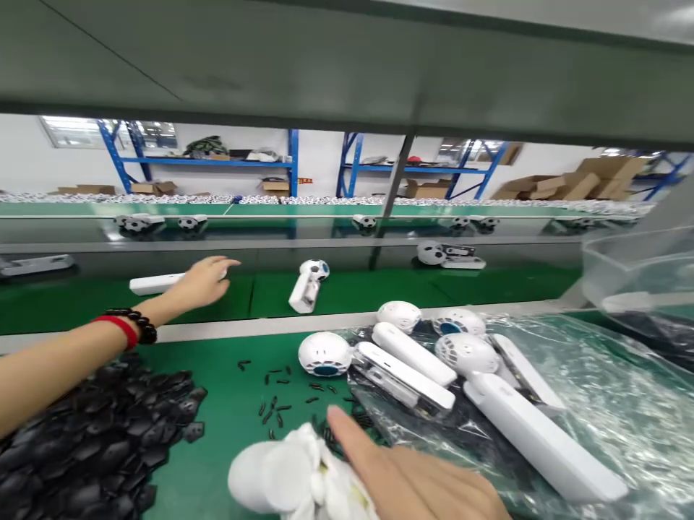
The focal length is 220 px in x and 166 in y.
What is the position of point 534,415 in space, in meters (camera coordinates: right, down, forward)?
(0.169, 0.190, 0.244)

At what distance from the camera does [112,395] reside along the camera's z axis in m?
0.20

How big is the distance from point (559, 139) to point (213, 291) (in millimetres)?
1513

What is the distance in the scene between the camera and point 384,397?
0.893ft

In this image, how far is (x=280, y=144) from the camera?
2.63 metres

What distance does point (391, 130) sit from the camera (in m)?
0.95

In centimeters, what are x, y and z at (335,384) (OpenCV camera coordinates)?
(-1.6, 20.1, 27.7)

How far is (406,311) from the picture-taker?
0.35 metres

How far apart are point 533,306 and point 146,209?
4777 millimetres

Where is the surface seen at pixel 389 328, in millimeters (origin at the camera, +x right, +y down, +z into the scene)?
(56, 124, 325)

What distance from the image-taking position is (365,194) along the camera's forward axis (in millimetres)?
3314

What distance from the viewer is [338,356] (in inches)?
10.21

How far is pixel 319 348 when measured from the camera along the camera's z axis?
0.852 ft

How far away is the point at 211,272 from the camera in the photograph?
0.33 meters

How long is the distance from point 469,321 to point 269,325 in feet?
0.97
